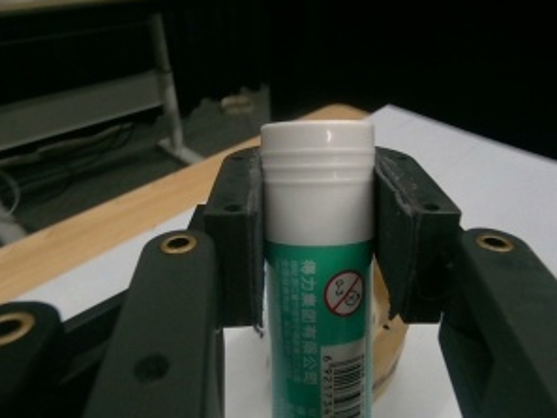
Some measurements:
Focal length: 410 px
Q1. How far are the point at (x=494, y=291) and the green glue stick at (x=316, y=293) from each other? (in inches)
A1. About 1.6 inches

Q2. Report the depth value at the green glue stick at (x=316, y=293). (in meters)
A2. About 0.095 meters

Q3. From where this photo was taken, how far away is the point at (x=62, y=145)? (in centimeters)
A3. About 200.7 centimeters

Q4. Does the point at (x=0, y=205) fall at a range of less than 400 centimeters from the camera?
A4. Yes

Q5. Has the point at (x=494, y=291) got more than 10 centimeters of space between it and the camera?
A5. No

